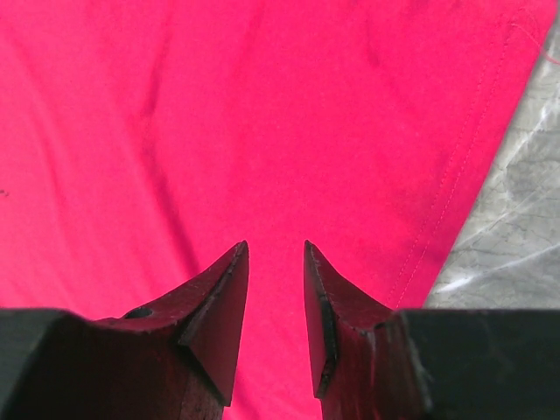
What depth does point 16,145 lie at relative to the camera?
0.989 ft

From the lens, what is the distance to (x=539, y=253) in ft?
0.592

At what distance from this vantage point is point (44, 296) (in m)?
0.336

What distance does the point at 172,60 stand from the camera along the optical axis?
23.0 cm

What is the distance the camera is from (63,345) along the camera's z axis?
0.035 m

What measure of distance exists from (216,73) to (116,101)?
0.285ft

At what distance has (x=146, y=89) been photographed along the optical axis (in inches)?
9.52

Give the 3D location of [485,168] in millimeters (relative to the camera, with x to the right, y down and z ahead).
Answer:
(104, -21, 179)

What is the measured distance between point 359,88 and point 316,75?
2.6 cm

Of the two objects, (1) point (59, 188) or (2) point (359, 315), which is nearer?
(2) point (359, 315)

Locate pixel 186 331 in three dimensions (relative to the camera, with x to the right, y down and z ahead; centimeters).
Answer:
(-1.9, 2.4, 6.6)

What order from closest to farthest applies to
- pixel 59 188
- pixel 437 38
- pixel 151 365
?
pixel 151 365 < pixel 437 38 < pixel 59 188

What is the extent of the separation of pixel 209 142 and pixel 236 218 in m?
0.055

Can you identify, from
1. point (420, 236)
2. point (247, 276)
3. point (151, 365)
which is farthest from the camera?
point (420, 236)

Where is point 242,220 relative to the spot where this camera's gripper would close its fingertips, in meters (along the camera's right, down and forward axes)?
(-0.025, -0.010, 0.089)

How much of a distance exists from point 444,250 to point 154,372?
180 millimetres

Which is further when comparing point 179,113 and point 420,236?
point 179,113

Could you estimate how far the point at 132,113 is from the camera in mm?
250

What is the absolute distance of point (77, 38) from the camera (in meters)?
0.253

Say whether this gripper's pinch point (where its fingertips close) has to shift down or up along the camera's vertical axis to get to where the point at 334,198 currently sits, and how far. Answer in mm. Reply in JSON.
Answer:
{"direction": "up", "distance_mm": 25}

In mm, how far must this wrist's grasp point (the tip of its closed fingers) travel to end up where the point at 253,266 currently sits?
99

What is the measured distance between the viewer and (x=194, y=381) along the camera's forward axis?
71 mm

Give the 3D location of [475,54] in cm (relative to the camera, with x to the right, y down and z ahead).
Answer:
(9.4, -7.7, 17.0)

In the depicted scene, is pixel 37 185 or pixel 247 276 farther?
pixel 37 185

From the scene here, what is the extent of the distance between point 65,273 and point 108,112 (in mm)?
162

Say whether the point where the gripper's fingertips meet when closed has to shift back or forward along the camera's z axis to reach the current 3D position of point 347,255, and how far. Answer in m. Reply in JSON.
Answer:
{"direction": "forward", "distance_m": 0.068}

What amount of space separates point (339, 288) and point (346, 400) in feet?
0.112
